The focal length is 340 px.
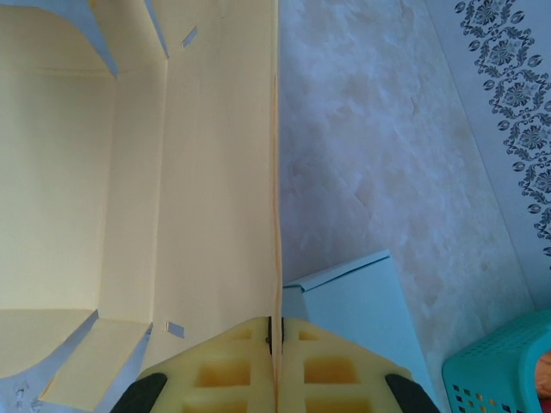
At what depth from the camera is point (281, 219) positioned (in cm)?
30.6

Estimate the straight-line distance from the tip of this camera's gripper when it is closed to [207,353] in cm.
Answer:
2.7

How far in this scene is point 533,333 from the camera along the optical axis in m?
0.336

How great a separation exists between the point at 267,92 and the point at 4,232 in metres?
0.182

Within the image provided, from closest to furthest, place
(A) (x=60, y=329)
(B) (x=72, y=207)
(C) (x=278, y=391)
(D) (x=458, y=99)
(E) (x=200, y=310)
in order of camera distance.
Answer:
(C) (x=278, y=391) → (E) (x=200, y=310) → (A) (x=60, y=329) → (B) (x=72, y=207) → (D) (x=458, y=99)

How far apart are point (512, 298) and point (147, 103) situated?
500 mm

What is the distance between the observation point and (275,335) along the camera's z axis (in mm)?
77

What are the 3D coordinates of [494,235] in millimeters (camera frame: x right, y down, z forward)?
(300, 35, 461)

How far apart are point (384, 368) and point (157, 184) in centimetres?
15.3

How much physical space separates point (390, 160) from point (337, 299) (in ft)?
0.657

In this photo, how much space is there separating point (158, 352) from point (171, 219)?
65 millimetres

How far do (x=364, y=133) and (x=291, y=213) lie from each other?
0.143 m

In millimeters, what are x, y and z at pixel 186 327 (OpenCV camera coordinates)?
(-38, 50, 145)

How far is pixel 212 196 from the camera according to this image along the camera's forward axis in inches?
5.33

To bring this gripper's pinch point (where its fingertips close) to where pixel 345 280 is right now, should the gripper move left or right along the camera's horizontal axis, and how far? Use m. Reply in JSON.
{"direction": "right", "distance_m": 0.056}

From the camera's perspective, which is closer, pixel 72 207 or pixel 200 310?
pixel 200 310

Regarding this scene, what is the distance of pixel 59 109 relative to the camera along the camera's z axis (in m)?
0.204

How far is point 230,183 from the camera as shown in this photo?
0.124 m

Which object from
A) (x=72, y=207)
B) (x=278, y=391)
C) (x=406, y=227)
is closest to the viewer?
(x=278, y=391)

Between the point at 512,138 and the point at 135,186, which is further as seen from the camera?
the point at 512,138

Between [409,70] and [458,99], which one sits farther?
[458,99]

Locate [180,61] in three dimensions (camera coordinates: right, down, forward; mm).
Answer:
(-50, -79, 178)

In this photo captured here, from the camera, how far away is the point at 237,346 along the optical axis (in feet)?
0.243

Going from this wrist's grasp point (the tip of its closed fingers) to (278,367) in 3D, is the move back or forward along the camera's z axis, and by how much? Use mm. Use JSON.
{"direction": "back", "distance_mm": 28}

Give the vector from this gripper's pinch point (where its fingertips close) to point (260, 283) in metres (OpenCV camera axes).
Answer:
(-0.005, -0.013, 0.010)

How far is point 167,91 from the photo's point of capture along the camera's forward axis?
18.8cm

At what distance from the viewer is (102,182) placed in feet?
0.666
